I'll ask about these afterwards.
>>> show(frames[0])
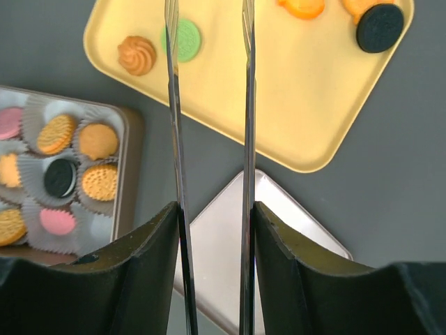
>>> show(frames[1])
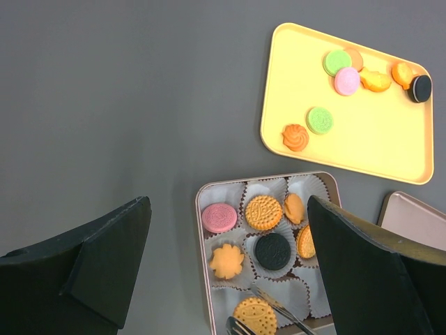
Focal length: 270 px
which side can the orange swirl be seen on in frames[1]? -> right
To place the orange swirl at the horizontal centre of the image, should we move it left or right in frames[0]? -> right
